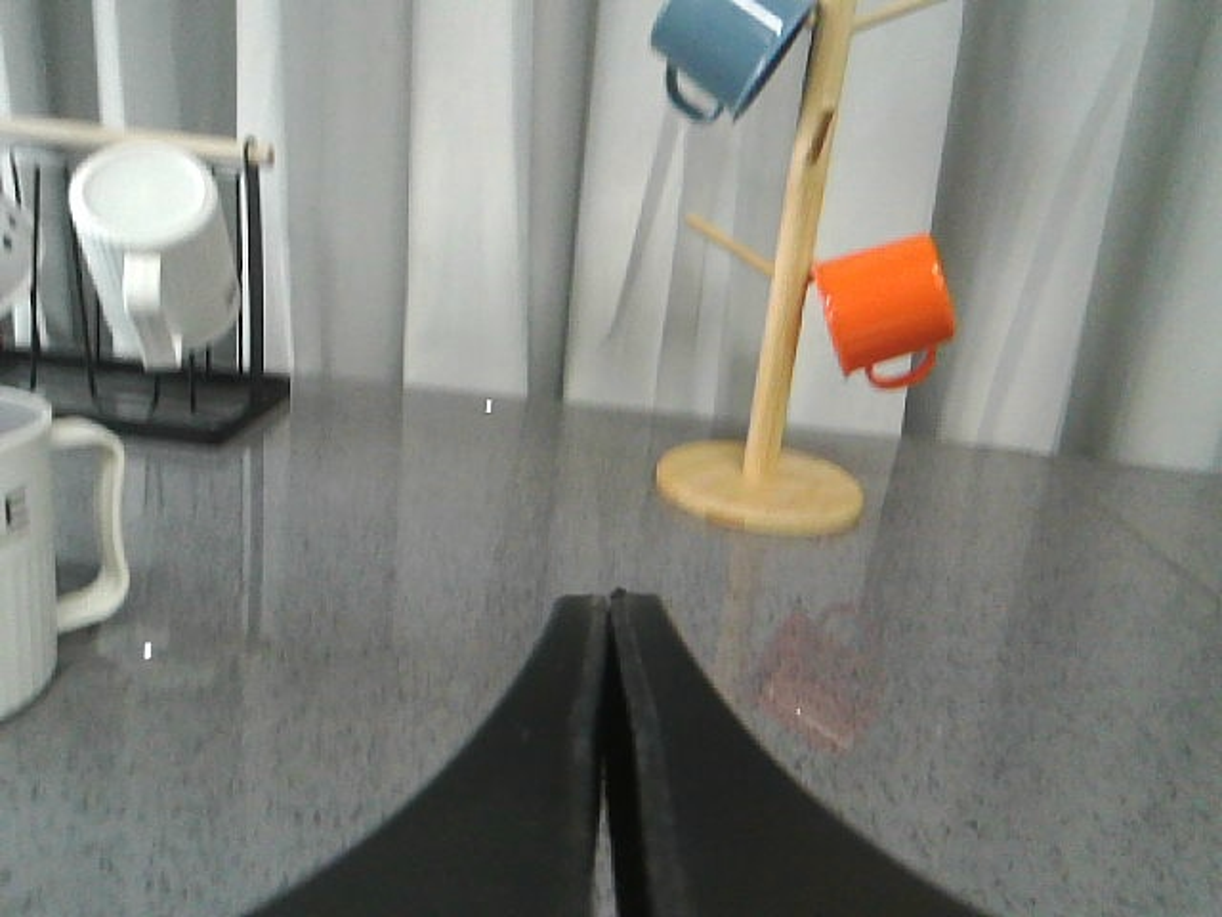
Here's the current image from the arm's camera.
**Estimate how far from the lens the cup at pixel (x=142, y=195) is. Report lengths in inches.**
I'd estimate 21.1 inches.

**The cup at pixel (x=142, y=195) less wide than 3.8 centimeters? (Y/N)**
N

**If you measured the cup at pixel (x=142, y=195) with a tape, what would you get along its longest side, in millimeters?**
It's 121 millimeters long.

